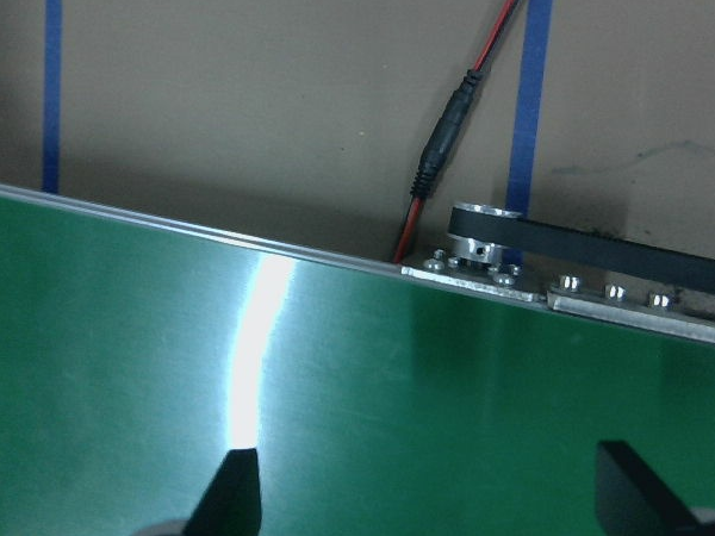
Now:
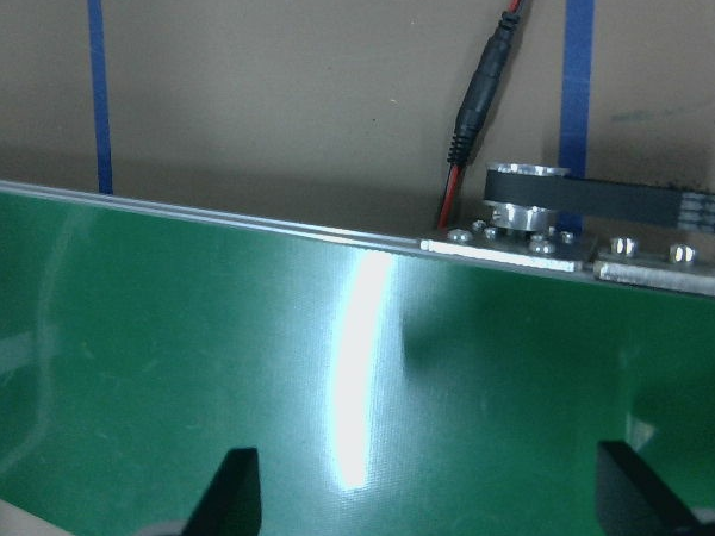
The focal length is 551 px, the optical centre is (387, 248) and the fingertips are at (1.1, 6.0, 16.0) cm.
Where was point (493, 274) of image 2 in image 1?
[465, 300]
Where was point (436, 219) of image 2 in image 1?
[395, 244]
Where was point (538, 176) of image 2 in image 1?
[497, 217]
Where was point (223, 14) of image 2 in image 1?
[197, 30]
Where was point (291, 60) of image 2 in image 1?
[264, 83]
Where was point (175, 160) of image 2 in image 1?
[132, 164]
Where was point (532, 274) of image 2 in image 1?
[498, 302]
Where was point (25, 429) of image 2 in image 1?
out of view
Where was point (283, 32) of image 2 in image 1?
[257, 56]
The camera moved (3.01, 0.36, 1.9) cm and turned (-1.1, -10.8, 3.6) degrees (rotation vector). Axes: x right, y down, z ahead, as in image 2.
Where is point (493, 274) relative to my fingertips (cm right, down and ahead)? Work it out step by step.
Match in image 1: (465, 300)
Lens distortion: small
Corrected for the turn = (465, 300) rotated by (1.1, 10.8, -3.6) degrees = (578, 283)
Shift in x = 578 - 493 = 85 px
Pixels from centre = 578 - 387 = 191 px
Depth = (focal length × move right - pixels from centre × move ahead) / shift = (551 × 3.01 - 191 × 1.9) / 85 = (1658.51 - 362.9) / 85 = 1295.61 / 85 = 15.2 cm
Right of the camera = (x - centre x) × depth / focal length = (493 - 387) × 15.2 / 551 = 2.9 cm
Down from the camera = (y - centre y) × depth / focal length = (274 - 248) × 15.2 / 551 = 0.7 cm
From the fingertips = (right, down, depth) - fingertips = (2.9, 0.7, 15.2) - (1.1, 6.0, 16.0) = (1.8, -5.3, -0.8) cm
Between the fingers? no
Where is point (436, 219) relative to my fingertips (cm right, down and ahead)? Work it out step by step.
Match in image 1: (395, 244)
Lens distortion: small
Corrected for the turn = (395, 244) rotated by (1.1, 10.8, -3.6) degrees = (500, 229)
Shift in x = 500 - 436 = 64 px
Pixels from centre = 500 - 387 = 113 px
Depth = (focal length × move right - pixels from centre × move ahead) / shift = (551 × 3.01 - 113 × 1.9) / 64 = (1658.51 - 214.7) / 64 = 1443.81 / 64 = 22.6 cm
Right of the camera = (x - centre x) × depth / focal length = (436 - 387) × 22.6 / 551 = 2.0 cm
Down from the camera = (y - centre y) × depth / focal length = (219 - 248) × 22.6 / 551 = -1.2 cm
From the fingertips = (right, down, depth) - fingertips = (2.0, -1.2, 22.6) - (1.1, 6.0, 16.0) = (0.9, -7.2, 6.6) cm
Between the fingers? no
